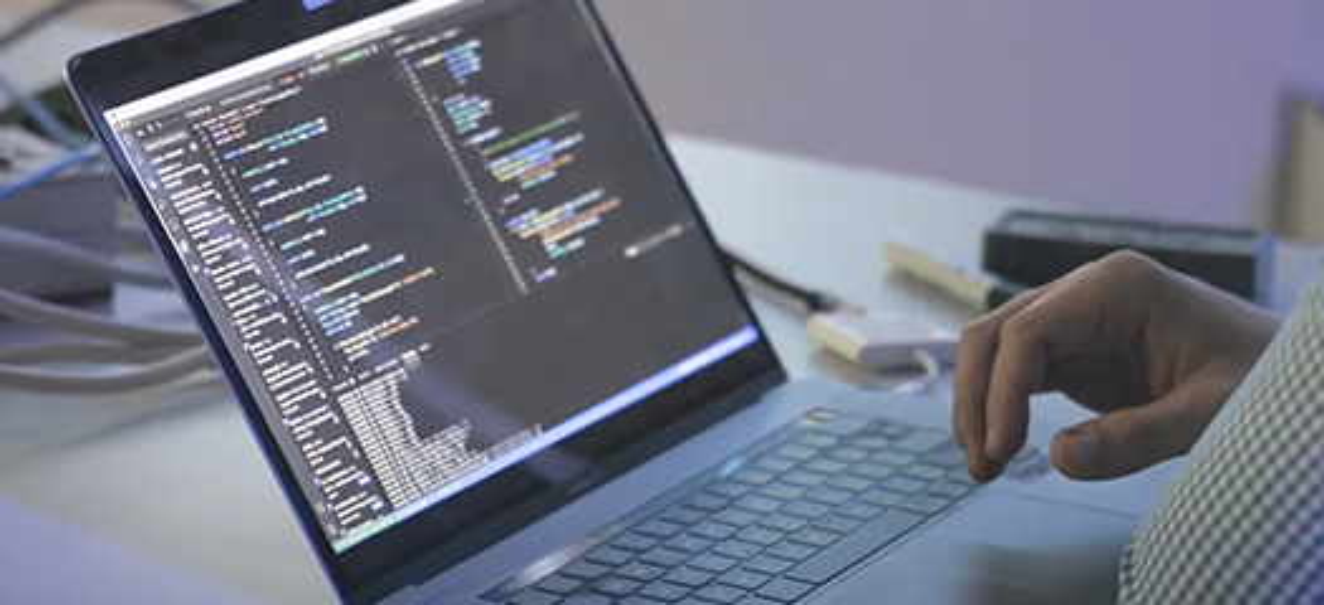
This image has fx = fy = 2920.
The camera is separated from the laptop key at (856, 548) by 52 in.
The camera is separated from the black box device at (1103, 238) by 65 in.
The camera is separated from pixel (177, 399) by 62 in.
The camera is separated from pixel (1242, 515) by 45 in.
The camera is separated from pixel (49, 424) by 61 in.
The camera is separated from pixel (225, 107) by 53 in.
